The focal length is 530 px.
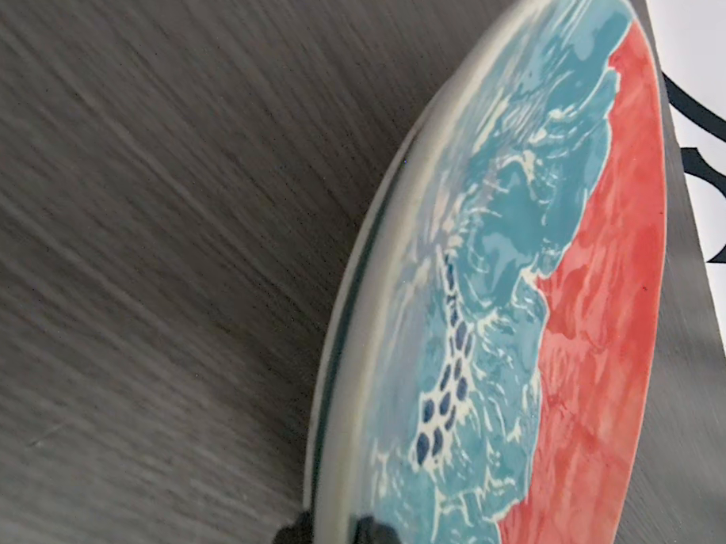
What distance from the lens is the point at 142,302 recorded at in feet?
0.362

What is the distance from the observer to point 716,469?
1.621 feet

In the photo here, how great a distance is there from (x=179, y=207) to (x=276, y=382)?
51mm

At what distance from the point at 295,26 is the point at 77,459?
10.3 cm

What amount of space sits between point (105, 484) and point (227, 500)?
3.3 cm

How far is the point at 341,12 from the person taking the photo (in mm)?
135

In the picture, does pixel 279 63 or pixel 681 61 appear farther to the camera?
pixel 681 61

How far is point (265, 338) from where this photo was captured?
134 mm

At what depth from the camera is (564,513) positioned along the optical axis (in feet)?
0.700

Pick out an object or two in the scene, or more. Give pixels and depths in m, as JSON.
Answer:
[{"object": "red-and-teal plate", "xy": [577, 337], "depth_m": 0.214}]

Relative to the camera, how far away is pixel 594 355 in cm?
22.0

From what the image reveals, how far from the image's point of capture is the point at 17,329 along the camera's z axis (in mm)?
95

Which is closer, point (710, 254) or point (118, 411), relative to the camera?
point (118, 411)

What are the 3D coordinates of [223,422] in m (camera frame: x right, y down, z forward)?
(-0.034, 0.034, 0.129)

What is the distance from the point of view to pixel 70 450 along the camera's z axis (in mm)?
105

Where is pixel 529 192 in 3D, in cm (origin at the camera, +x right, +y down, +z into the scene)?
(5.2, -2.4, 17.3)

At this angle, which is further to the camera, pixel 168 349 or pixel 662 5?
pixel 662 5

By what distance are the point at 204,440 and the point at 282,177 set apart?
0.206 ft
